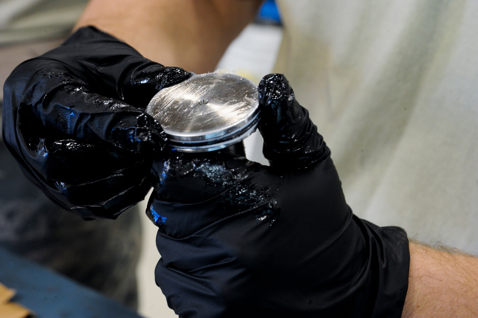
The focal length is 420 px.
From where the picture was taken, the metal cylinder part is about 256 mm away.
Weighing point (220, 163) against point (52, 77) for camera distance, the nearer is point (220, 163).
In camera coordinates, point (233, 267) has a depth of 252 mm.
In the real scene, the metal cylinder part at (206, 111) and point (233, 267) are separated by 95 mm, point to point.
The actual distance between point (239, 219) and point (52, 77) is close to 171 mm.
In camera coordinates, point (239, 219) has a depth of 259 mm.
